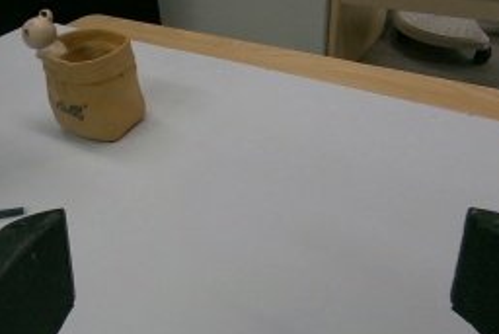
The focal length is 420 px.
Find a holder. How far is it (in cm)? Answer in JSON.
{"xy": [94, 83], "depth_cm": 33.8}
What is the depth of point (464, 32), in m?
1.630
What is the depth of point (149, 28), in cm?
62.5
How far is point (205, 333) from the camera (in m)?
0.229
